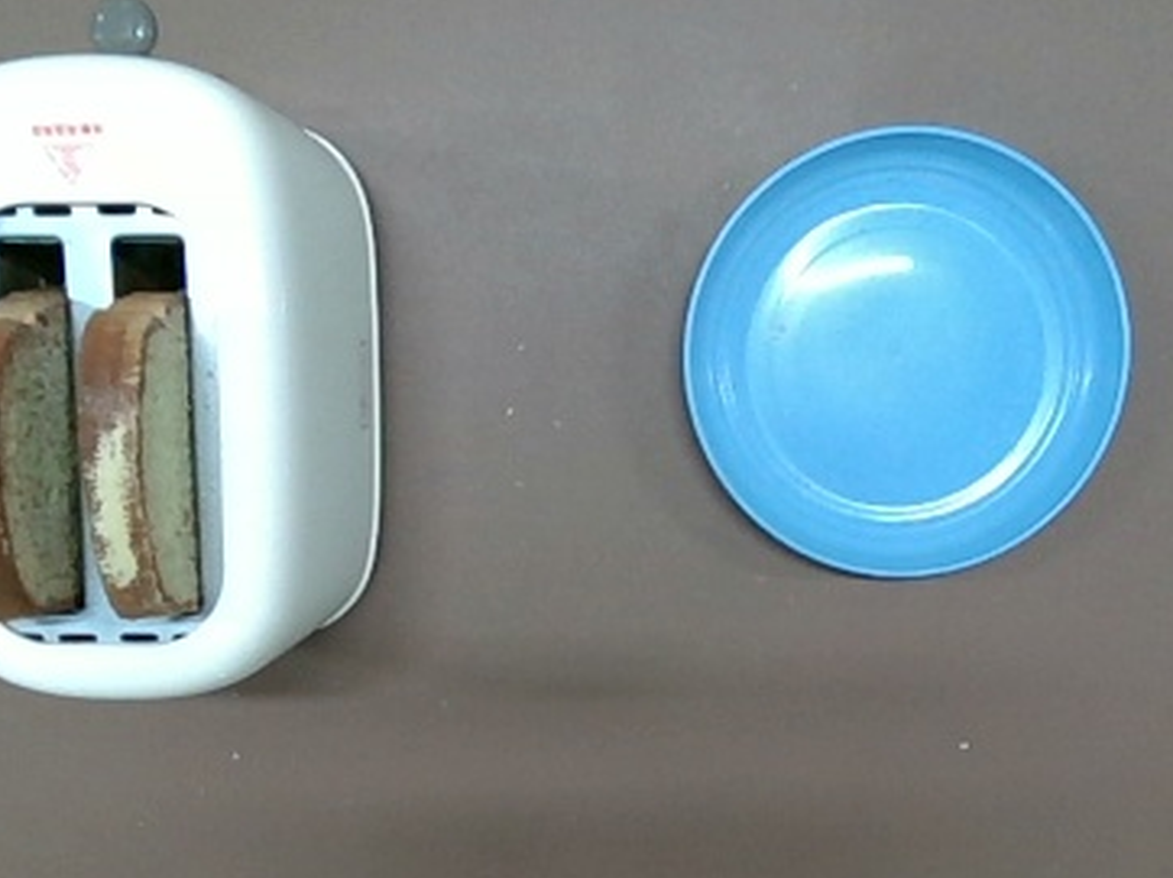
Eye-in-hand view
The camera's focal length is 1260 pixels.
I'd like the distance from the camera to the bread slice near 1,377.

The depth is 379mm.

Test: the blue plate near 908,306 width greater than 420mm? Yes or no?

no

how far away is the blue plate near 908,306 from the bread slice near 1,377

Roughly 373mm in a straight line.

Compute the depth of the blue plate near 908,306 in camera coordinates.

564mm, roughly.

